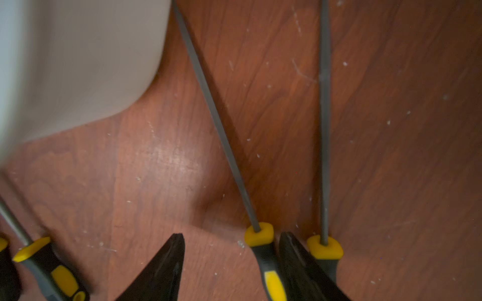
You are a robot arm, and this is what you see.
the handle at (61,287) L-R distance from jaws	left 4.8 in
